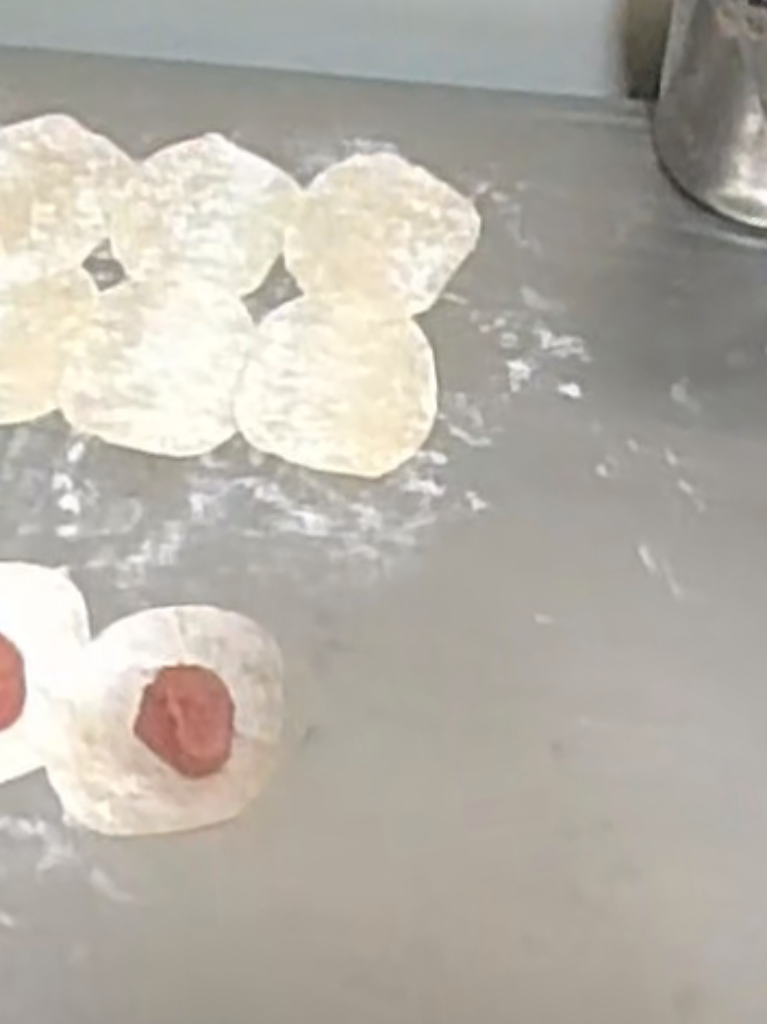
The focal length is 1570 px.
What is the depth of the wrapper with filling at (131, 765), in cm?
54.8
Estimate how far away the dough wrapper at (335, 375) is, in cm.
63.6
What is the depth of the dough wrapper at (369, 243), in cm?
68.2
